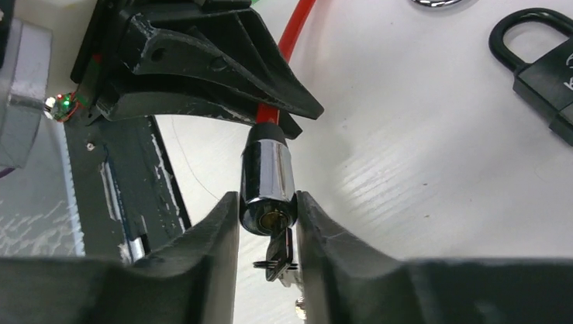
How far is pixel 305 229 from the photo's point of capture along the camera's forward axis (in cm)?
12.2

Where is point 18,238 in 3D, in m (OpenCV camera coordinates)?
(-0.308, 0.088, 0.370)

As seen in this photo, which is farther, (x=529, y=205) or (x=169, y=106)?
(x=529, y=205)

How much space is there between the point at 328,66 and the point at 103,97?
0.590 ft

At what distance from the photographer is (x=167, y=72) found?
151 mm

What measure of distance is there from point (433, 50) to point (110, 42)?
212 millimetres

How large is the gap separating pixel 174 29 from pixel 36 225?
34.3cm

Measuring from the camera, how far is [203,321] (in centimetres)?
7.4

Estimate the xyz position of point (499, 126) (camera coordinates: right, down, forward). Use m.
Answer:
(0.133, -0.022, 0.214)

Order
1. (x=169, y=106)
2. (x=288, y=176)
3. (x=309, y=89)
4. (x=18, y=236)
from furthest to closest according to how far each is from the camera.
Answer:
1. (x=18, y=236)
2. (x=309, y=89)
3. (x=169, y=106)
4. (x=288, y=176)

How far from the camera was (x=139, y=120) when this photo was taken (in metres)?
0.348

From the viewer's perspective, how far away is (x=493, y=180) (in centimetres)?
20.6

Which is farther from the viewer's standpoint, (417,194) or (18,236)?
(18,236)

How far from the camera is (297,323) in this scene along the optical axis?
0.227 metres

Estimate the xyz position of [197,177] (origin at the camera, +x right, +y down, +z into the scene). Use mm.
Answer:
(-80, 14, 298)

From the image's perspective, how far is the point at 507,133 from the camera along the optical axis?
211mm

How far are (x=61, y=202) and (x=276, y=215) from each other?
0.327m

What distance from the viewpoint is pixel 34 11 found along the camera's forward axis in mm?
112

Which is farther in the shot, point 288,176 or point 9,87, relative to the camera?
point 288,176

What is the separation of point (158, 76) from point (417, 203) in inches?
6.81

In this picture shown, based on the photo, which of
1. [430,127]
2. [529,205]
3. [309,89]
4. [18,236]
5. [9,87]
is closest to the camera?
[9,87]

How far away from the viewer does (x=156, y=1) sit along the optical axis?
0.149 metres

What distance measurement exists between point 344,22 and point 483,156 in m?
0.154
